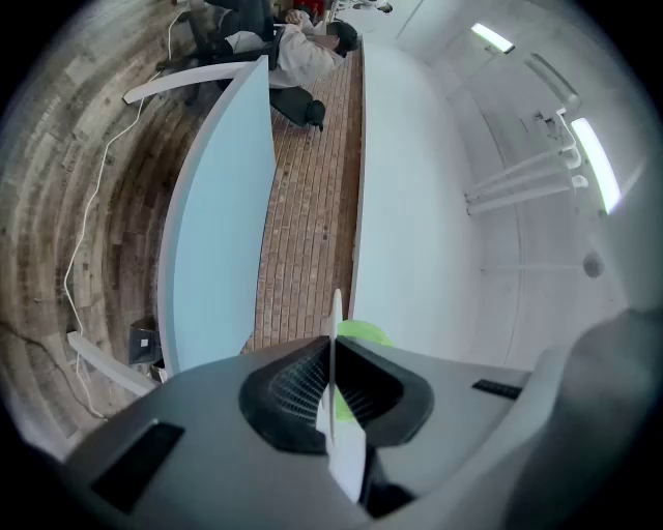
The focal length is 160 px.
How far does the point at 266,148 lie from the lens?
2.240 feet

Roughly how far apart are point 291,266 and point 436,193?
4.748 ft

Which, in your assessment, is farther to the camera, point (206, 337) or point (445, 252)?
point (445, 252)

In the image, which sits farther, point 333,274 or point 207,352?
point 333,274

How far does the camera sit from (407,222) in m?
1.129

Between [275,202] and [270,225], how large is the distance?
16.8 centimetres

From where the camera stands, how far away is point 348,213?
1.152 metres

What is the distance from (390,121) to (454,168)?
907 millimetres

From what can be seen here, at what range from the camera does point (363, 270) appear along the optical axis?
1.026m

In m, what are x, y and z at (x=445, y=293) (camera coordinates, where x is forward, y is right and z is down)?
(1.226, 1.045, 0.281)

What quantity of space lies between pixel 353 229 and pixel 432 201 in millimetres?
804

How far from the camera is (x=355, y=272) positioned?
40.99 inches

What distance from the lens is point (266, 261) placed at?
99.3 centimetres

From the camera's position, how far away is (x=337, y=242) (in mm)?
1123

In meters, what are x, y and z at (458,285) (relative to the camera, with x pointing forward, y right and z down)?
(1.274, 1.242, 0.219)

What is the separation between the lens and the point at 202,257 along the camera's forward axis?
31.9 cm

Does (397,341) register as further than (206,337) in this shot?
Yes
